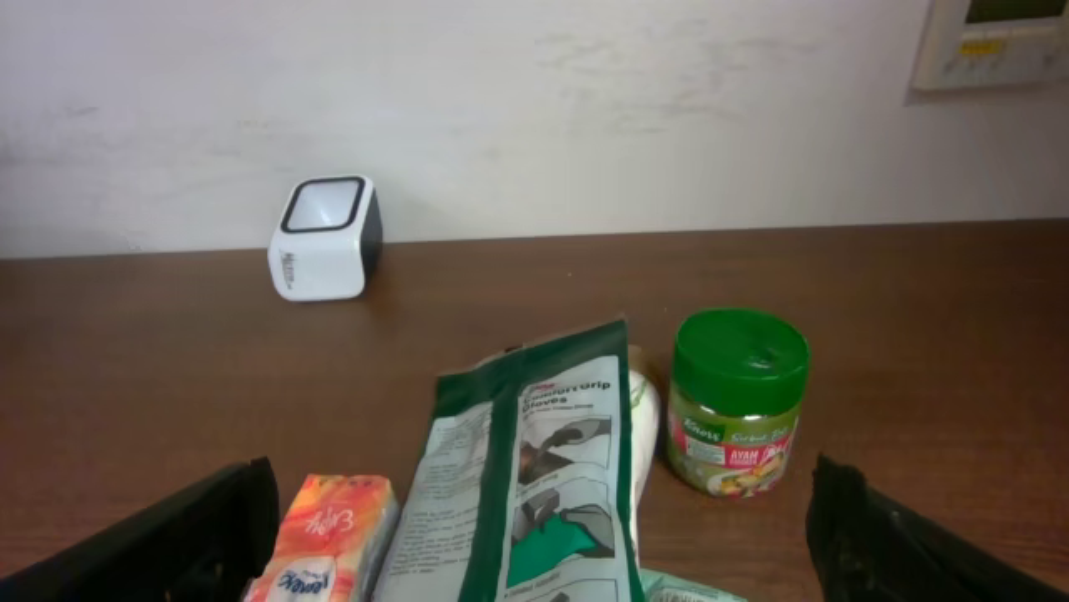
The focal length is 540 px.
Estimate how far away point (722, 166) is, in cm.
58.0
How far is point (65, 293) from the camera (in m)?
0.587
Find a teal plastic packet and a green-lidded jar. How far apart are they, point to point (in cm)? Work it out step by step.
Teal plastic packet: pixel (513, 534), depth ≈ 24.0 cm
Green-lidded jar: pixel (740, 367), depth ≈ 26.2 cm
Gap in the image plane ≈ 13.0 cm
Depth gap = 26.2 − 24.0 = 2.2 cm
Straight-line distance = √(gap in the image plane² + depth gap²) = √(13.0² + 2.2²) = 13.2 cm
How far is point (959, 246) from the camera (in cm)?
53.9
